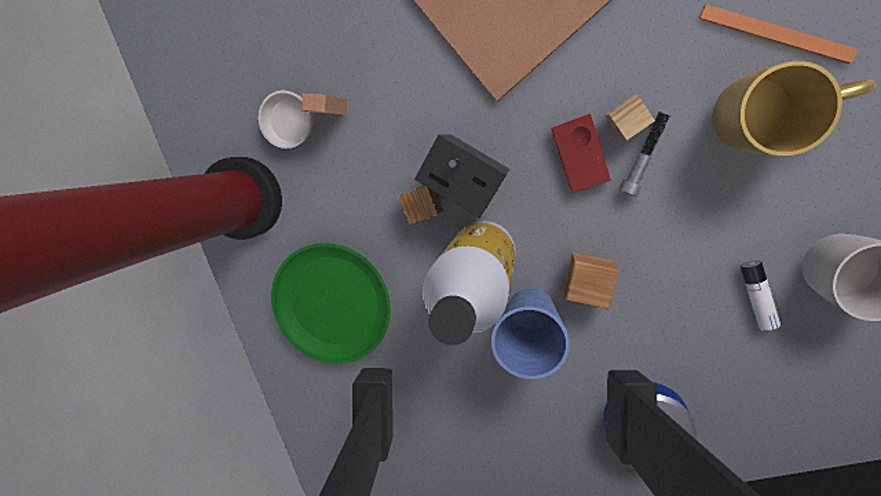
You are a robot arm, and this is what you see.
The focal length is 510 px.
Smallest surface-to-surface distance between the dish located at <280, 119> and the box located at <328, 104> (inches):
0.4 inches
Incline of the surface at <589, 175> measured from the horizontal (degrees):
0°
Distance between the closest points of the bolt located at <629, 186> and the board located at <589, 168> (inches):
0.4 inches
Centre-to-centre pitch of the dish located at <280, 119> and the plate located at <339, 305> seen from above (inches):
8.0 inches
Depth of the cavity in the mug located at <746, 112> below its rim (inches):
2.8 inches
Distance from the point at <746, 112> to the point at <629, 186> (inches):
4.7 inches
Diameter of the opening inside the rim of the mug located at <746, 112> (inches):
2.5 inches
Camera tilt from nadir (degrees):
16°
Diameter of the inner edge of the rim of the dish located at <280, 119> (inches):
2.1 inches
